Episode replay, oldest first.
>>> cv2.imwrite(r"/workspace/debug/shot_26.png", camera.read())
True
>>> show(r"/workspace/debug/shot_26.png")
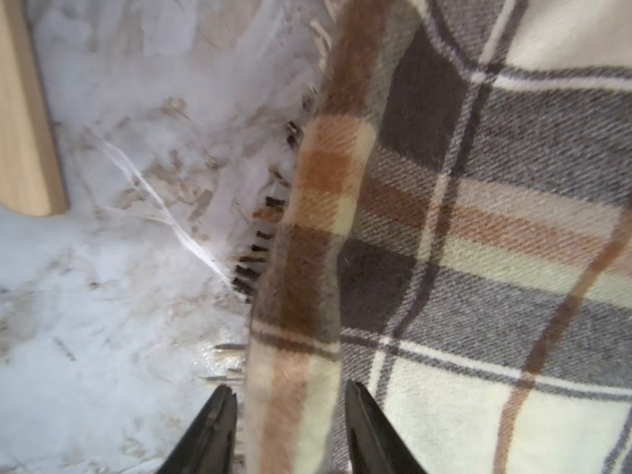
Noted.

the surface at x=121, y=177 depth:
0.135 meters.
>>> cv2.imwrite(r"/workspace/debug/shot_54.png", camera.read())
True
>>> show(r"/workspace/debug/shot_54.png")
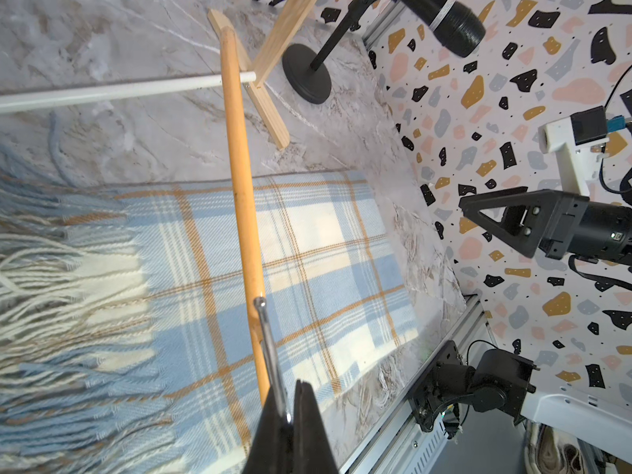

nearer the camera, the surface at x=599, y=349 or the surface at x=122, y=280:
The surface at x=122, y=280.
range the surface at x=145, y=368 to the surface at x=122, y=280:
0.083 meters.
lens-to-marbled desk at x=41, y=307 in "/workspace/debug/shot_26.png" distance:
0.135 meters.
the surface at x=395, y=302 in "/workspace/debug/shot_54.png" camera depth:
0.501 meters.
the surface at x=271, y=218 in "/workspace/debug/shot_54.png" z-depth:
0.375 meters.
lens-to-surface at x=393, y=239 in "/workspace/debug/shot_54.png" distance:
0.581 meters.
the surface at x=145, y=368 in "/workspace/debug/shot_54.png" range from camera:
0.236 meters.
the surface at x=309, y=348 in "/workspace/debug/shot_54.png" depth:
0.361 meters.
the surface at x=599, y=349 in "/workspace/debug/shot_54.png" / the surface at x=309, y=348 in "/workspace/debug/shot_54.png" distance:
0.681 meters.
